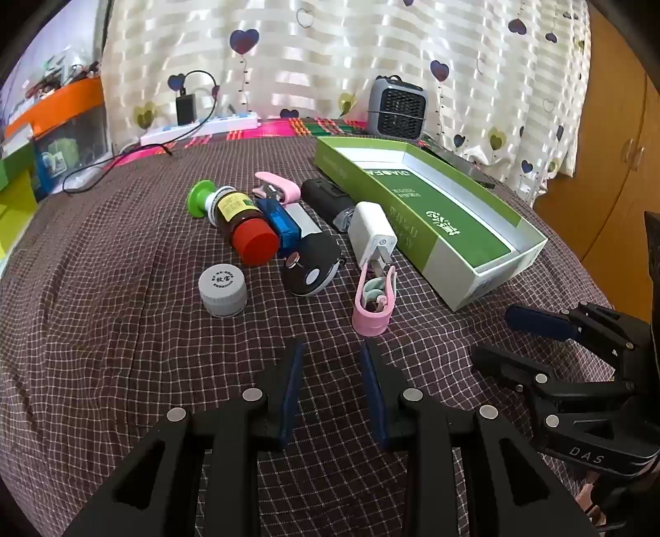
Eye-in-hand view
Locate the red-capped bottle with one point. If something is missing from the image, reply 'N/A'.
(247, 231)
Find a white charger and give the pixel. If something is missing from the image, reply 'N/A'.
(371, 231)
